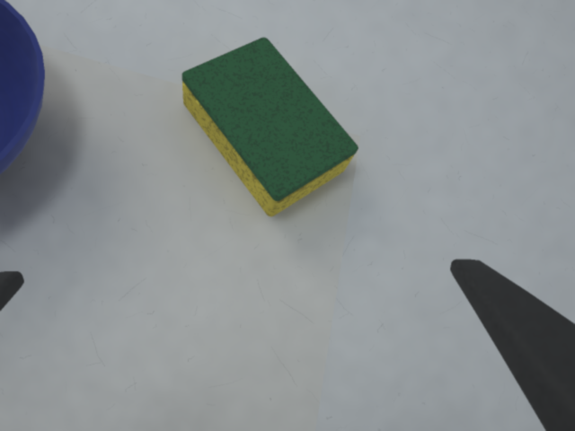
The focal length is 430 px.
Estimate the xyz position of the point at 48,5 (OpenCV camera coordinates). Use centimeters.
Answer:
(-16.7, -14.7, 30.2)

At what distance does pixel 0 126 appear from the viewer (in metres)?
0.257

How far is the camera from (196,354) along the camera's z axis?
0.234m

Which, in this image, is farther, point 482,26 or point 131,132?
point 482,26

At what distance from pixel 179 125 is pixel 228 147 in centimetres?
4.6

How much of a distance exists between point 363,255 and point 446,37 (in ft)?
0.711

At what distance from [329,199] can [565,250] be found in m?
0.174

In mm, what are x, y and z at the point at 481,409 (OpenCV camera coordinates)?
(113, 113, 252)

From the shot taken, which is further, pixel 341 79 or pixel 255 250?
pixel 341 79

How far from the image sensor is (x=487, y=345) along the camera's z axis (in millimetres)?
268

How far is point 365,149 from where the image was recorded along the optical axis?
30.7 cm

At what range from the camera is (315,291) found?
0.854ft

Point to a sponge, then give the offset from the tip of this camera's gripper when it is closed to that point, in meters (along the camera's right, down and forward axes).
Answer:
(267, 124), offset (-0.002, -0.067, 0.172)

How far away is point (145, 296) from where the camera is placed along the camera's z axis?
24.1cm

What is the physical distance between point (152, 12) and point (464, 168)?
25.6cm

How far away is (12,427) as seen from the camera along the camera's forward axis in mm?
207

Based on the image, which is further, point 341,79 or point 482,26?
point 482,26

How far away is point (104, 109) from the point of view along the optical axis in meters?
0.280
